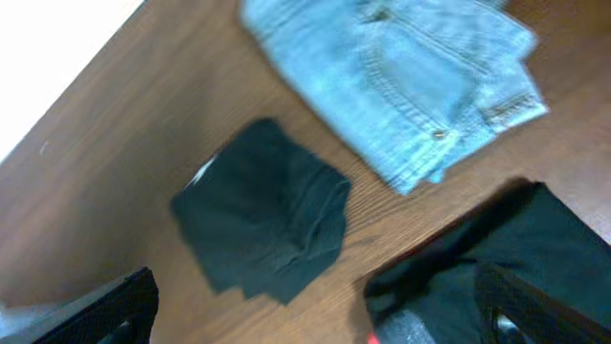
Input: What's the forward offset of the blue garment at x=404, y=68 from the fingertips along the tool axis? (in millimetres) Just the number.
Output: 194
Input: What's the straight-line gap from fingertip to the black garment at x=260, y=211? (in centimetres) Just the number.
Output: 19.7
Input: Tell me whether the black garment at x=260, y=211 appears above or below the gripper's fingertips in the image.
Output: Above.
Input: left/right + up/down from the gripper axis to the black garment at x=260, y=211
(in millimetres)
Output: left 41 and down 83
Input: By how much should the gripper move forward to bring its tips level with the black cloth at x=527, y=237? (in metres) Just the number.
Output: 0.118
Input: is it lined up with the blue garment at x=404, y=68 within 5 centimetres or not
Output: No.
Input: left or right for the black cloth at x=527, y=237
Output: right
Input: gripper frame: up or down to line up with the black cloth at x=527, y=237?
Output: down
